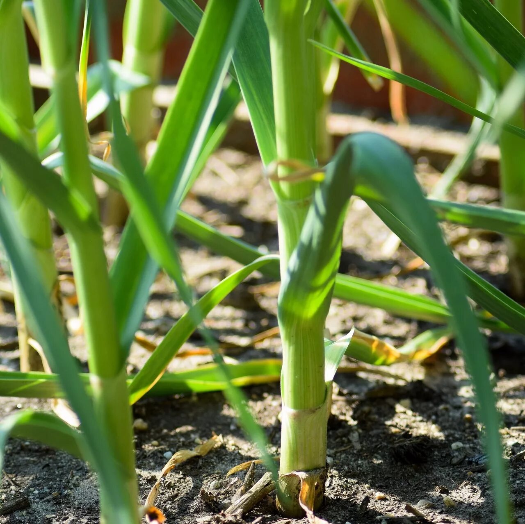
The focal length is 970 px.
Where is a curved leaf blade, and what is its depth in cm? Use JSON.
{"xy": [187, 330], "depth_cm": 39.4}
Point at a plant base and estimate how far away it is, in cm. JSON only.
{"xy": [301, 492], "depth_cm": 40.2}
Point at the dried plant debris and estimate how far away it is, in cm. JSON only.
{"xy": [180, 460], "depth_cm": 45.0}
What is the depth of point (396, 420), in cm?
51.4
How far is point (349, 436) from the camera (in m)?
0.497
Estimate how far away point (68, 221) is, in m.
0.331
